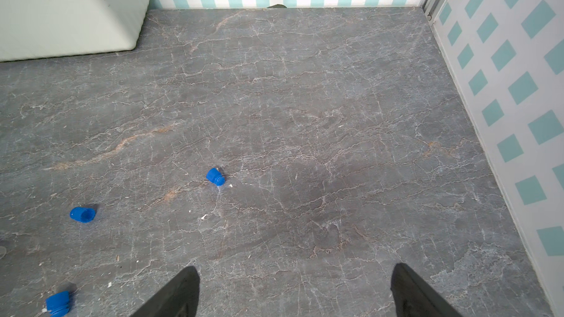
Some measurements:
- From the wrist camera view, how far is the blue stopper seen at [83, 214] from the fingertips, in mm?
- Roughly 292 mm.
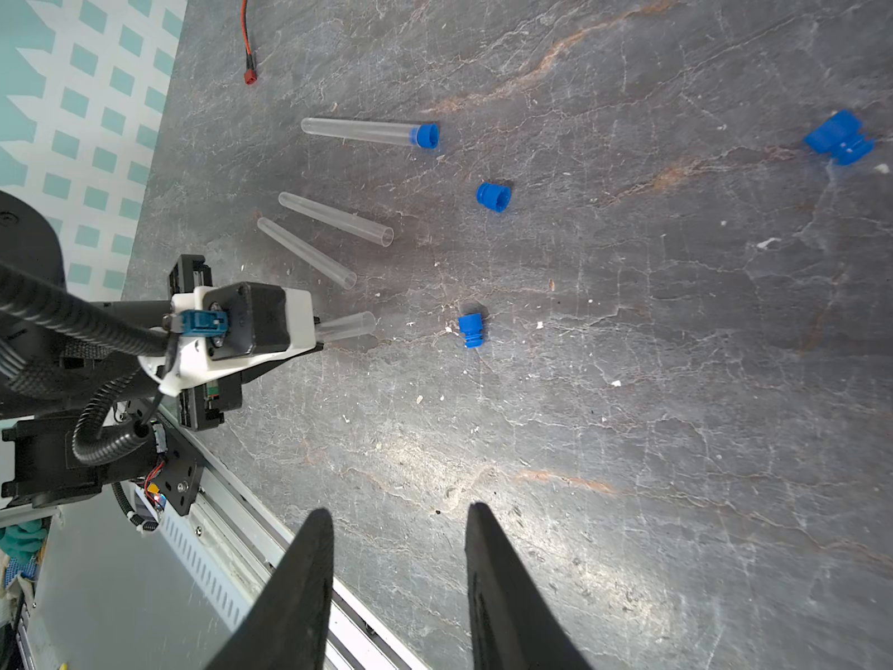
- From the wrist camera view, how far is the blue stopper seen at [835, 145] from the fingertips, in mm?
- Roughly 250 mm.
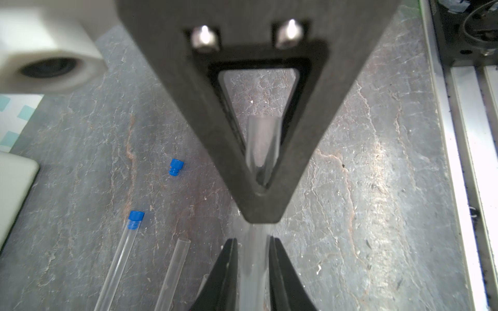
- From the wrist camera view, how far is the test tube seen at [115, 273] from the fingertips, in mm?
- Roughly 226 mm.
